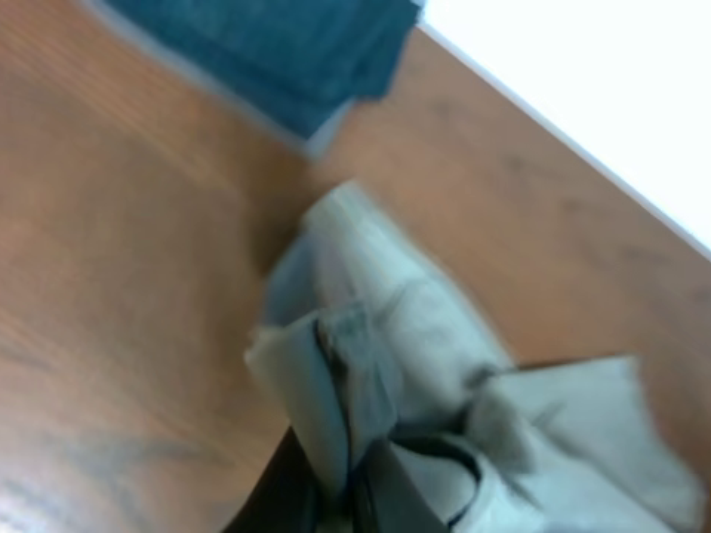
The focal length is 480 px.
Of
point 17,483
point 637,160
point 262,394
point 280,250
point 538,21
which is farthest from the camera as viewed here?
point 637,160

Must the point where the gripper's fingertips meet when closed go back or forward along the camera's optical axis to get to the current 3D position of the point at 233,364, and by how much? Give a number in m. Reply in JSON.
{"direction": "forward", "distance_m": 0.277}

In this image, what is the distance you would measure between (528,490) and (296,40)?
451 millimetres

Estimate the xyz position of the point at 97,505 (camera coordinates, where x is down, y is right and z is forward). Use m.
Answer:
(0.158, -0.171, 0.307)

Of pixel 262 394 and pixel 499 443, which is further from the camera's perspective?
pixel 499 443

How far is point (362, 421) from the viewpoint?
0.279ft

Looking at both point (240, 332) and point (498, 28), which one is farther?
point (498, 28)

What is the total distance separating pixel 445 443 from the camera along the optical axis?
1.303 feet

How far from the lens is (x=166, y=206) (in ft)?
1.257

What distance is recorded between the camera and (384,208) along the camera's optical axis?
47.9 centimetres

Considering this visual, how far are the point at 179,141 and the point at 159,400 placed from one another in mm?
214

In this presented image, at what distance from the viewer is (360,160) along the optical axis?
0.483 meters

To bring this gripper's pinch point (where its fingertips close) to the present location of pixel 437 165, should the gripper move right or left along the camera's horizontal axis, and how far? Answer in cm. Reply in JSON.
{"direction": "right", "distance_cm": 9.4}

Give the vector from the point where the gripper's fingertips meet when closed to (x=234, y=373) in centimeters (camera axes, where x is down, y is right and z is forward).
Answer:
(5.0, -8.9, 27.5)

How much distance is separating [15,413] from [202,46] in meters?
0.312

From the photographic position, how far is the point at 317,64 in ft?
1.429

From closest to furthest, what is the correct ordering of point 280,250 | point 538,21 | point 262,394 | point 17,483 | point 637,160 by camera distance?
1. point 17,483
2. point 262,394
3. point 280,250
4. point 538,21
5. point 637,160

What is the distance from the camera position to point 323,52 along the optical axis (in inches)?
17.38

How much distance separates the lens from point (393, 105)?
0.523 m

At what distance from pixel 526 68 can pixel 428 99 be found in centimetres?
13.4

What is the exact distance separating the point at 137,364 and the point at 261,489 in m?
0.316

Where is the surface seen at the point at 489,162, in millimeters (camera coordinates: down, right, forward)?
(-121, 154, 564)

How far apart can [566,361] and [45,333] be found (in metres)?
0.493

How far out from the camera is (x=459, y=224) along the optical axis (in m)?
0.517

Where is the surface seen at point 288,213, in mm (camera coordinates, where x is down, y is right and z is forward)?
(-47, -61, 431)

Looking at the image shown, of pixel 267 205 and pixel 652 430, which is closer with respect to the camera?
pixel 267 205

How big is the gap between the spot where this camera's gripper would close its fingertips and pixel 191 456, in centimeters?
28.9
